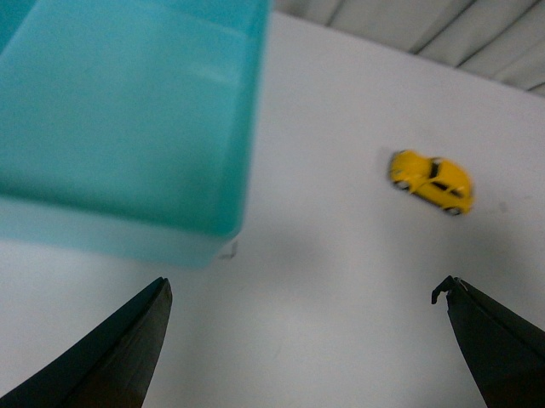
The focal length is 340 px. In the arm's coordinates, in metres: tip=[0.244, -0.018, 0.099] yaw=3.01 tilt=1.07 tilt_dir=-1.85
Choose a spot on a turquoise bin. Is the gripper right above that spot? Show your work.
Turquoise bin: at (128, 127)
Going straight down, the gripper lands at: (209, 355)
Gap right in the picture: about -0.103 m
Gap up in the picture: about 0.198 m
Picture right, in the arm's axes = (cos(yaw), sin(yaw)) = (cos(3.01), sin(3.01)) = (-0.991, 0.131)
Picture up, in the arm's axes = (-sin(yaw), cos(yaw)) = (-0.131, -0.991)
Move = gap right * picture right + gap up * picture up = -0.103 * (-0.991, 0.131) + 0.198 * (-0.131, -0.991) = (0.076, -0.210) m
Target = tip + move = (0.244, -0.018) + (0.076, -0.210) = (0.320, -0.228) m
Length of the move = sqrt(0.076^2 + (-0.210)^2) = 0.223 m
Lined up (within 0.02 m)? 0.223 >= 0.02, so no
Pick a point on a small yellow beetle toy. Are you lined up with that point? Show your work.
Small yellow beetle toy: at (432, 181)
Going straight down, the gripper lands at: (209, 355)
Gap right in the picture: about 0.219 m
Gap up in the picture: about 0.183 m
Picture right, in the arm's axes = (cos(yaw), sin(yaw)) = (cos(3.01), sin(3.01)) = (-0.991, 0.131)
Picture up, in the arm's axes = (-sin(yaw), cos(yaw)) = (-0.131, -0.991)
Move = gap right * picture right + gap up * picture up = 0.219 * (-0.991, 0.131) + 0.183 * (-0.131, -0.991) = (-0.241, -0.153) m
Target = tip + move = (0.244, -0.018) + (-0.241, -0.153) = (0.003, -0.171) m
Length of the move = sqrt((-0.241)^2 + (-0.153)^2) = 0.285 m
Lined up (within 0.02 m)? 0.285 >= 0.02, so no
